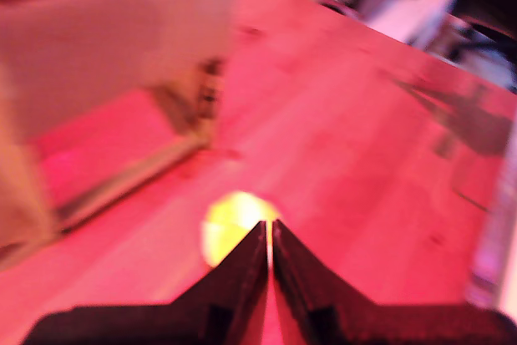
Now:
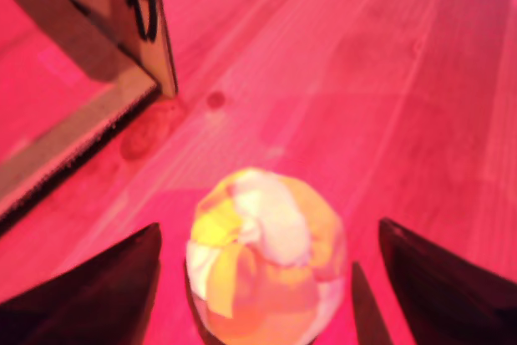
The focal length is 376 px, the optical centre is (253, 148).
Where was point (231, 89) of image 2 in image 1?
[244, 150]
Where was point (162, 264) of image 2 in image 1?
[193, 233]
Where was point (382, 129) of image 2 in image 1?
[324, 189]
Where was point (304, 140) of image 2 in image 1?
[279, 186]
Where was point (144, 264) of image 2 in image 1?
on the gripper
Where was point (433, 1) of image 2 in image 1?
[379, 117]
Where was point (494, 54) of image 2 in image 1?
[406, 158]
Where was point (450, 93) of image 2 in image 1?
[370, 176]
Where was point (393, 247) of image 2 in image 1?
on the gripper
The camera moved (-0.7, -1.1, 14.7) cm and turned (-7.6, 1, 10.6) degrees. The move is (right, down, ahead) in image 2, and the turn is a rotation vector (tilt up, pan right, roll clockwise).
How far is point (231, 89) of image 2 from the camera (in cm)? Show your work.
In image 1: (244, 150)
Lens distortion: small
Without the rotation = (244, 150) rotated by (7.6, -1, -10.6) degrees = (233, 102)
Disparity in y = 102 - 89 = 13 px
Pixels from centre = 102 - 148 = -46 px
Depth = (focal length * move down - pixels from centre * move ahead) / disparity = (376 * (-1.1) - (-46) * 14.7) / 13 = (-413.6 - (-676.2)) / 13 = 262.6 / 13 = 20.2 cm
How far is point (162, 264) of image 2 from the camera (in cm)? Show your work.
In image 1: (193, 233)
Lens distortion: small
Without the rotation = (193, 233) rotated by (7.6, -1, -10.6) degrees = (200, 192)
Disparity in y = 192 - 264 = -72 px
Pixels from centre = 192 - 148 = 44 px
Depth = (focal length * move down - pixels from centre * move ahead) / disparity = (376 * (-1.1) - 44 * 14.7) / (-72) = (-413.6 - 646.8) / (-72) = -1060.4 / (-72) = 14.7 cm
